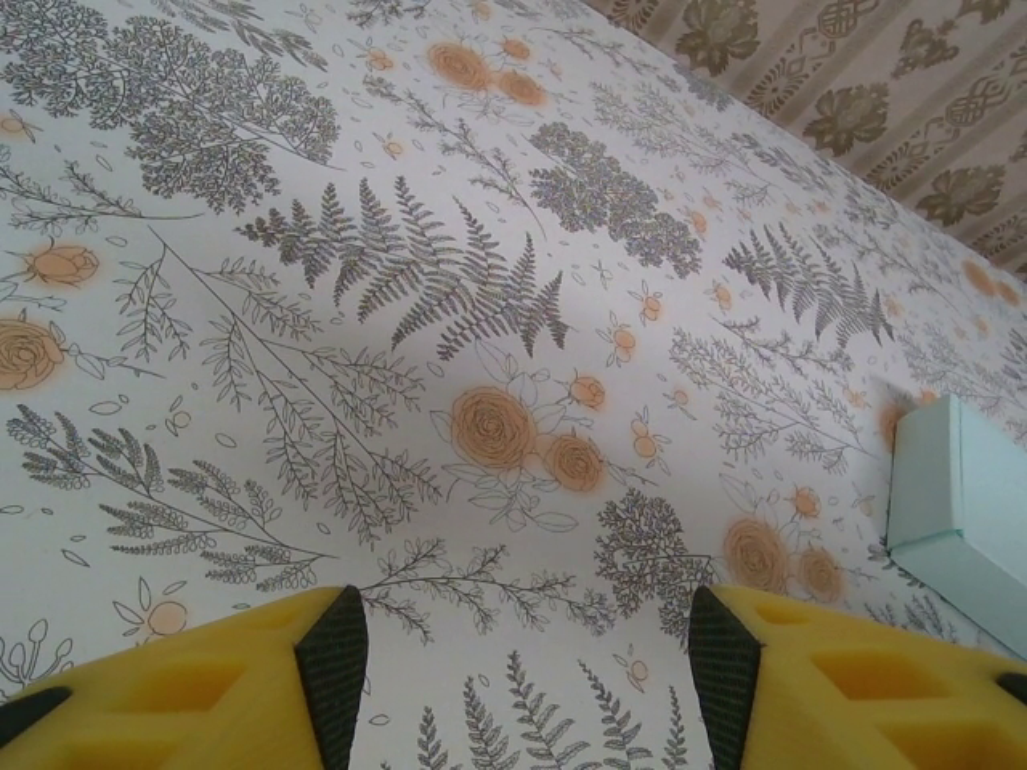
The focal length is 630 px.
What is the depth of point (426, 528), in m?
0.24
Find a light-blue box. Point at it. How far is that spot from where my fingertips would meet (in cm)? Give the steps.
Where the fingertips would meet: pixel (530, 614), depth ~ 9.4 cm
Light-blue box: pixel (957, 509), depth ~ 32.3 cm
Ahead = object depth - fingertip depth = 32.3 - 9.4 = 22.9 cm
Right of the fingertips ~ 22.7 cm
Down from the fingertips ~ 3.0 cm
Distance = sqrt(ahead**2 + right**2 + down**2) = sqrt(22.9**2 + 22.7**2 + 3.0**2) = 32.4 cm
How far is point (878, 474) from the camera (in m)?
0.38
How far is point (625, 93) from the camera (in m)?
0.45
